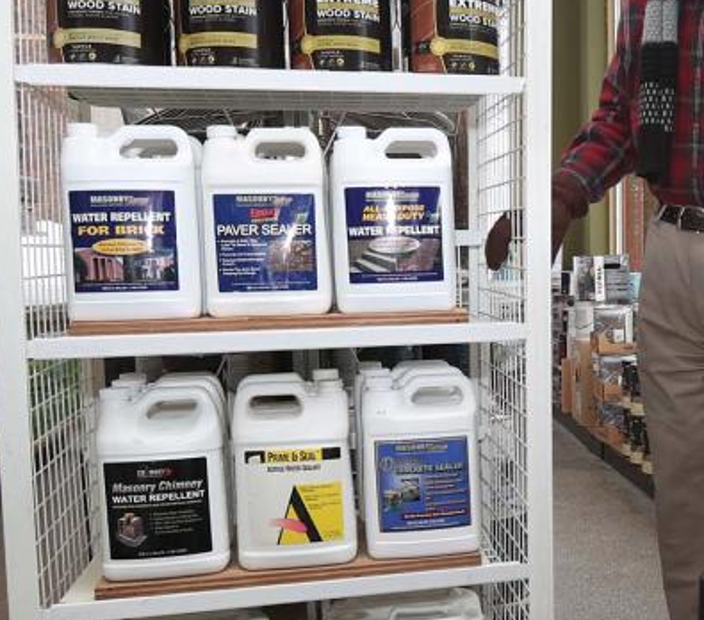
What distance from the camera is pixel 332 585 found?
1621 mm

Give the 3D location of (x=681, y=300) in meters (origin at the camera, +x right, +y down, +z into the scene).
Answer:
(0.68, -0.02, 1.93)

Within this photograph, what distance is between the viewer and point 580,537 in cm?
347

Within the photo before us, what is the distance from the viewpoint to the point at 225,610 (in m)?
1.76

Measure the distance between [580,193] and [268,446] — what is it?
0.86 meters

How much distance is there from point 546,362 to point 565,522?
2154 mm

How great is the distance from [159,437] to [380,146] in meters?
0.61

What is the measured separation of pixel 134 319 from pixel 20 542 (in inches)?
15.9

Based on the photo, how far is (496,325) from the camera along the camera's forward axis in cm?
167

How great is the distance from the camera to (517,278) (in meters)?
1.86

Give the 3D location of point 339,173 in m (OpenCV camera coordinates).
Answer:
(-0.02, -0.23, 1.62)

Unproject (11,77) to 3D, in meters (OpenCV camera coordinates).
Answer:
(-0.52, -0.36, 1.51)

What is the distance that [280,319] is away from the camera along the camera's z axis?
1.63 m

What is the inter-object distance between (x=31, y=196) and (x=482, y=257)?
88 cm

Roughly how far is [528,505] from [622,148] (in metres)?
0.84

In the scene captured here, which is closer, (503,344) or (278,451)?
(278,451)

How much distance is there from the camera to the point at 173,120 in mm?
2188

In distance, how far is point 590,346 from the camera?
4864 millimetres

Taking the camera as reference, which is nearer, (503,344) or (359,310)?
(359,310)

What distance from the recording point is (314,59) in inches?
65.4
